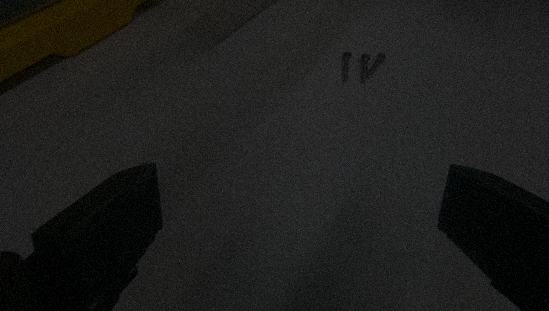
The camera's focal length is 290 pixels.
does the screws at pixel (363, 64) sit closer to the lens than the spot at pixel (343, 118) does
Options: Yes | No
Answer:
No
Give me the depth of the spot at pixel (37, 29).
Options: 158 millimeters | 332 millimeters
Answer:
158 millimeters
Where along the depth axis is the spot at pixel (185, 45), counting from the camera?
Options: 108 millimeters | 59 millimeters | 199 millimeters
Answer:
199 millimeters
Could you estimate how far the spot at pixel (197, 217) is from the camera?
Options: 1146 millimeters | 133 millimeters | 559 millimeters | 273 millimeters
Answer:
133 millimeters
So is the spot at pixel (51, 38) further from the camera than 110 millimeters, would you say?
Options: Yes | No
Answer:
Yes
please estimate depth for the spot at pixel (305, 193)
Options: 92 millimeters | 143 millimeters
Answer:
143 millimeters
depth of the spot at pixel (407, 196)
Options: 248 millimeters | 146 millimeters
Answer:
146 millimeters
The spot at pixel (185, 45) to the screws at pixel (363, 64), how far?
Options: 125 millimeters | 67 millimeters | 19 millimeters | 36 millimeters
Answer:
125 millimeters
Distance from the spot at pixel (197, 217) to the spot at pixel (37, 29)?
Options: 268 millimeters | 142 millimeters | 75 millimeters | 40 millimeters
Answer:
142 millimeters
